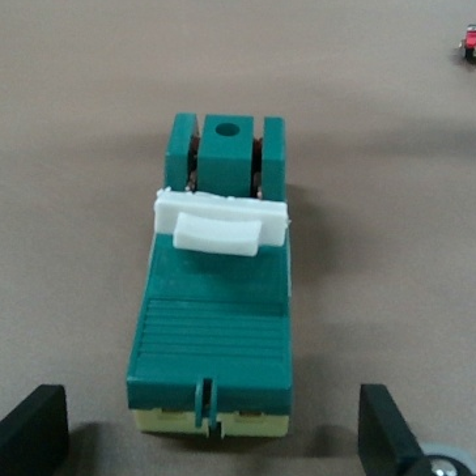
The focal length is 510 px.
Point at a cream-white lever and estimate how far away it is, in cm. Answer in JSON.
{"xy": [219, 222], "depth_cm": 14.1}
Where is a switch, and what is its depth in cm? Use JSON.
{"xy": [212, 347], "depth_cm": 13.7}
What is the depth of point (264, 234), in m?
0.144
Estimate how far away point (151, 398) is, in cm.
13.2
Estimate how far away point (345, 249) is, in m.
0.206
